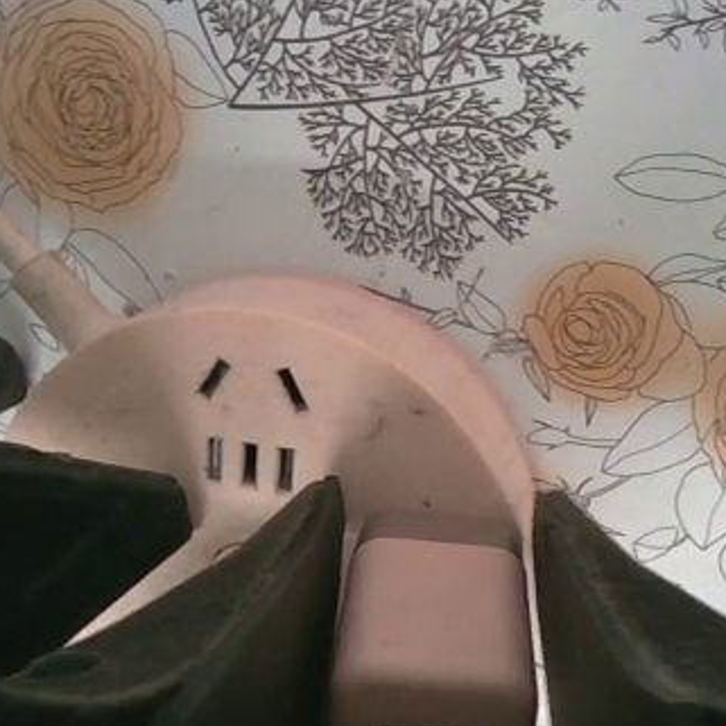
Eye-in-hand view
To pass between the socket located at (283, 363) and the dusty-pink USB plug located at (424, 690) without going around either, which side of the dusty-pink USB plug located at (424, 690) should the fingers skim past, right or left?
left
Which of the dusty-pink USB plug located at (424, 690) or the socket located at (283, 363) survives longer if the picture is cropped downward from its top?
the dusty-pink USB plug
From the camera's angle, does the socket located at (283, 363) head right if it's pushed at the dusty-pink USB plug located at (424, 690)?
yes
